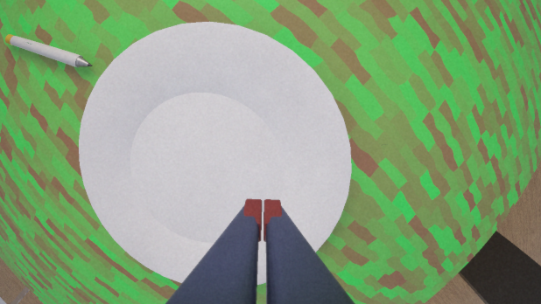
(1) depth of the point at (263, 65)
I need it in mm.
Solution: 122 millimetres
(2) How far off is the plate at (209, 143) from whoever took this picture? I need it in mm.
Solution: 141 millimetres
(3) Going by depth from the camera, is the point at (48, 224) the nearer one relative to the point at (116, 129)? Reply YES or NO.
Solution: NO
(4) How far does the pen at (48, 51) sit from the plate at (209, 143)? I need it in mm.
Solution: 152 millimetres
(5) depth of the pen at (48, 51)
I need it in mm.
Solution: 111 millimetres
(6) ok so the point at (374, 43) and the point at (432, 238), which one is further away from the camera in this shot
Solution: The point at (432, 238)
